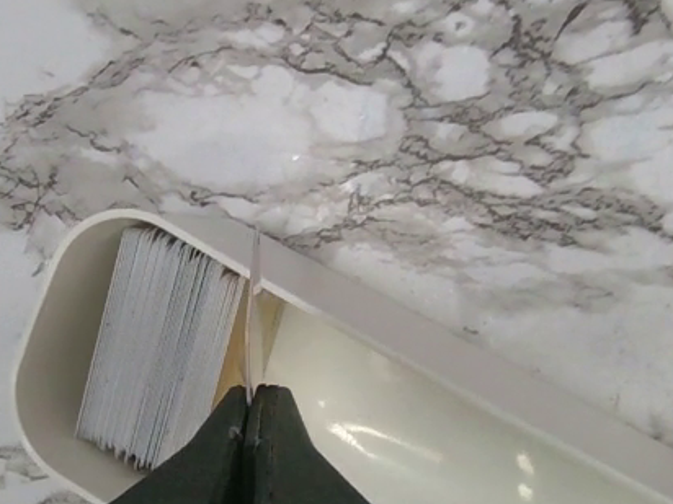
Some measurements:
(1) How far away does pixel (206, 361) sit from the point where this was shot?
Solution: About 24.3 centimetres from the camera.
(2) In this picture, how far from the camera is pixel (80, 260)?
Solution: Roughly 24.1 centimetres from the viewpoint.
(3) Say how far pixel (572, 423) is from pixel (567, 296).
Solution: Roughly 5.7 centimetres.
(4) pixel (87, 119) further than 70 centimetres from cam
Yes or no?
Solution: No
